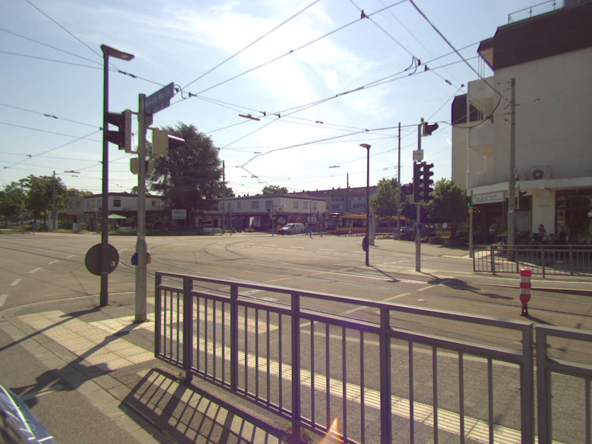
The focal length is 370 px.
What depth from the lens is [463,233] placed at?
3086 centimetres

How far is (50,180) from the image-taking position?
7493cm

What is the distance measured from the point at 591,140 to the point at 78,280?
72.8 ft

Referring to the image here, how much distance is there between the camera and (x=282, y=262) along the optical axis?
623 inches

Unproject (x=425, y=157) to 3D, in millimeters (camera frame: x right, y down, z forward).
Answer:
(4447, -2142, 12619)

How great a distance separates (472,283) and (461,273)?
2.77m

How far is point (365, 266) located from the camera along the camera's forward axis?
14.4 meters

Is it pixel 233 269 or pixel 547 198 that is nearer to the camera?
pixel 233 269

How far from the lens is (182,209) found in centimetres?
6499

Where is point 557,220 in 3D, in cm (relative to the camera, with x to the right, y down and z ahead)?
(1334, -9, 1852)

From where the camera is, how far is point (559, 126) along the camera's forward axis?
60.6 ft

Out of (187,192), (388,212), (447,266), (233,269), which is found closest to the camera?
(233,269)

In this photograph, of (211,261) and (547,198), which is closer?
(211,261)

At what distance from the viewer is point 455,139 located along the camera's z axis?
3180 cm

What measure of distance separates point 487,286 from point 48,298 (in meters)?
10.4

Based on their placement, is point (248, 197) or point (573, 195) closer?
point (573, 195)

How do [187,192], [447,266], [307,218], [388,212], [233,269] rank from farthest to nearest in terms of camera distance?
[307,218], [187,192], [388,212], [447,266], [233,269]

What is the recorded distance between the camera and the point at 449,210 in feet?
87.0

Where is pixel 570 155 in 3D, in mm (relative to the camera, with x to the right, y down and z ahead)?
(13753, -3222, 18144)

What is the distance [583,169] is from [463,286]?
13.2 m

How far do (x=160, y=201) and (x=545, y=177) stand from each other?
70.8 m

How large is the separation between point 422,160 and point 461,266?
5.49 m

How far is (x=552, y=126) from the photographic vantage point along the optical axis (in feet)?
61.3
